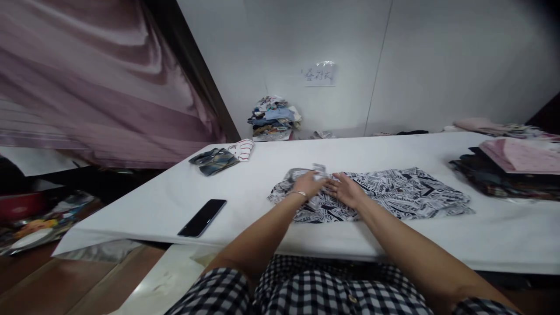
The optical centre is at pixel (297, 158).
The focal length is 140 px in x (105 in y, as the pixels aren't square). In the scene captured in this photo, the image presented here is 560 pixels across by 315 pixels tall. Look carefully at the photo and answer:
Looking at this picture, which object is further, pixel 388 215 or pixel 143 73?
pixel 143 73

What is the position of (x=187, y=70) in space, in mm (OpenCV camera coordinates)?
(-1202, -1275, 1485)

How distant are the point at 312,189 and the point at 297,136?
1.415 m

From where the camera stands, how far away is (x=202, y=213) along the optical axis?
481 mm

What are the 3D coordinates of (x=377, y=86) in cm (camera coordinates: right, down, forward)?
(76.1, -89.2, 127.5)

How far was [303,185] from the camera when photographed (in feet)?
1.240

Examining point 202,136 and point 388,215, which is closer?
point 388,215

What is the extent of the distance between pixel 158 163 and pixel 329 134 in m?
1.741

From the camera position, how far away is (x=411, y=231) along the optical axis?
282 millimetres

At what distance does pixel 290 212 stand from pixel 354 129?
1.550 metres

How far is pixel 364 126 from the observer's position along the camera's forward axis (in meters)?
1.537

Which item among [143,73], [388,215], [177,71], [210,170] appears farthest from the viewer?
[177,71]

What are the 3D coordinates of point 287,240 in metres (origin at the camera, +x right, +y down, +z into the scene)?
(-0.024, 0.296, 0.365)

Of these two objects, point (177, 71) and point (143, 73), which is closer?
point (143, 73)

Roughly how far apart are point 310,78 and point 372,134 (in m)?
1.031

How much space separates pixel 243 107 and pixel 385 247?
5.795ft

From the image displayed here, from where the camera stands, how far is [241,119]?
1.619 metres

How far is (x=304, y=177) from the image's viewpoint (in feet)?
1.341

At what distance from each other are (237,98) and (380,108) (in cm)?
151.6

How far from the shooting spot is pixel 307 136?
1694 mm

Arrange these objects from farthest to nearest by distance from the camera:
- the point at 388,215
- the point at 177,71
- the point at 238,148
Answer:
the point at 177,71 > the point at 238,148 > the point at 388,215

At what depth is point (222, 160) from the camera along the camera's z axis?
777mm

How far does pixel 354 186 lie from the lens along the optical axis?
0.381m
